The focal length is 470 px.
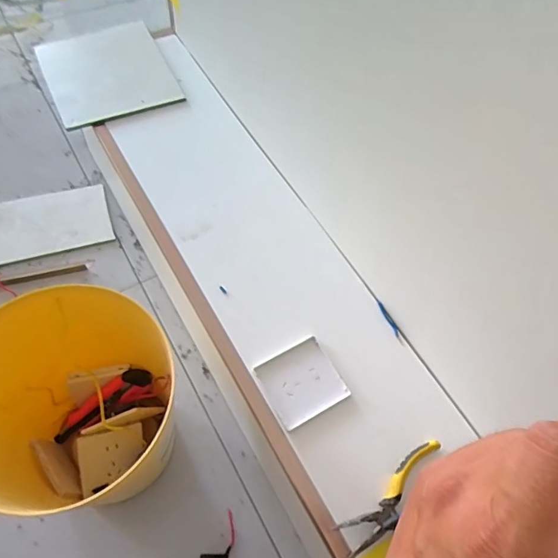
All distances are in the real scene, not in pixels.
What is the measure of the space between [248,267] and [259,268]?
15 millimetres

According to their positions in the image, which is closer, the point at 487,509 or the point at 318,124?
the point at 487,509

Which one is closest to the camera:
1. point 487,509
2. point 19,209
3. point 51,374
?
point 487,509

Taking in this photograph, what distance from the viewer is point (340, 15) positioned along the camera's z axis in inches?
29.06

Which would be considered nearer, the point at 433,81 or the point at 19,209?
the point at 433,81

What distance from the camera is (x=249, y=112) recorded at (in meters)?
0.762

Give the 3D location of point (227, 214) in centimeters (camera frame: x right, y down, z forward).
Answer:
(-7.6, -9.6, 68.7)

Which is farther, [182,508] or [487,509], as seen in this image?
[182,508]

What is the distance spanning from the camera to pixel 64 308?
0.558m

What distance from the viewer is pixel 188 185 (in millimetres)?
708

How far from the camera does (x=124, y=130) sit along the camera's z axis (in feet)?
2.425

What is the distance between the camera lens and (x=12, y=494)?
516mm

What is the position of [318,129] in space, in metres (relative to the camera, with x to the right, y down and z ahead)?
(0.066, -0.254, 0.792)

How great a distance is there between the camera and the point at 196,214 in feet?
2.242

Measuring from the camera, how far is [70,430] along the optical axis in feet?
2.234

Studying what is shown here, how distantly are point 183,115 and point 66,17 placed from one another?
565 mm

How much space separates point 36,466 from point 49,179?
24.74 inches

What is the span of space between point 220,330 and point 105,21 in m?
0.914

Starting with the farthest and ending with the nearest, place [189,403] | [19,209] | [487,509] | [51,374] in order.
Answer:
1. [19,209]
2. [189,403]
3. [51,374]
4. [487,509]

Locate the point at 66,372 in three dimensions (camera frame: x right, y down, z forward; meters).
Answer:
(-0.286, 0.125, 0.628)

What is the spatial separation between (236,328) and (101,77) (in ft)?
1.611

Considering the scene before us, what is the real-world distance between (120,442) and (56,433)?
9.8cm

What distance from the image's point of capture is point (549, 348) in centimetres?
56.6
